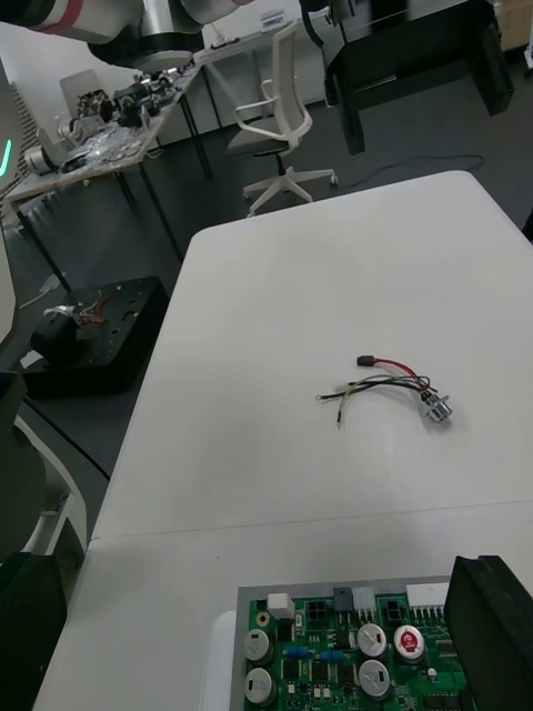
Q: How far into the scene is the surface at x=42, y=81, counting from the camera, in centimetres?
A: Its depth is about 431.0 cm.
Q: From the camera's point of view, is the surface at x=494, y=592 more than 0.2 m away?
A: no
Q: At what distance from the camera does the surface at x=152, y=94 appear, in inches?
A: 121.3 in, roughly.
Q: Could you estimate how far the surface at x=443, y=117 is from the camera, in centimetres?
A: The depth is 339.7 cm.
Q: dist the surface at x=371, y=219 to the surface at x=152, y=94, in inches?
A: Straight line: 109.3 in.
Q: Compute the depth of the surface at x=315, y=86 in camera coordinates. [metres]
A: That's 4.272 m.
